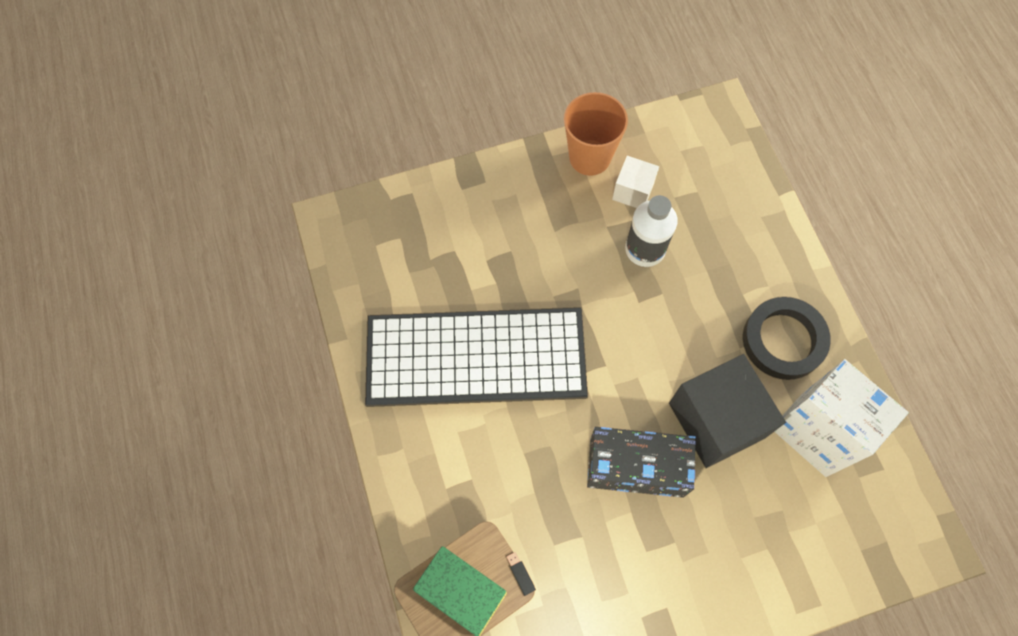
- Distance (the plug near <521, 575>, the cube near <635, 182>): 22 inches
- distance from the surface at <684, 173> to the bottle near <650, 231>: 8 inches
- lens-to-surface at <684, 173> distance: 49 inches
- the cube near <635, 182> depth: 47 inches
- spatial distance the surface at <445, 587> to the surface at <87, 88>: 79 inches
- nearer the camera, the bottle near <650, 231> or the plug near <521, 575>: the plug
- sensor-to-surface at <464, 374> distance: 44 inches
- lens-to-surface at <731, 509> distance: 42 inches
